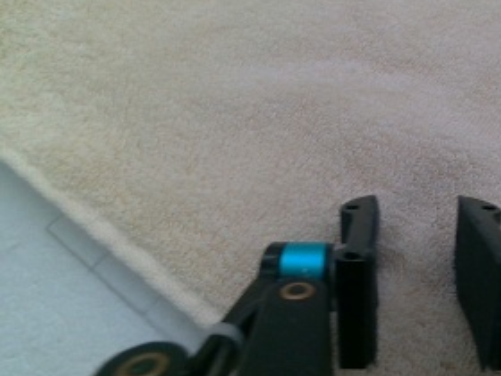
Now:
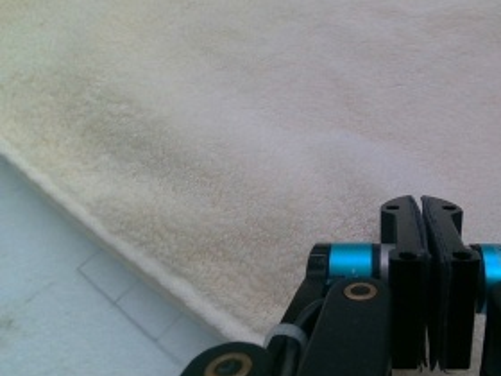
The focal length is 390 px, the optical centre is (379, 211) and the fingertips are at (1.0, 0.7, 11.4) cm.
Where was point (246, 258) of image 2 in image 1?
[221, 231]
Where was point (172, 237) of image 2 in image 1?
[137, 201]
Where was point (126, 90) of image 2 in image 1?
[86, 28]
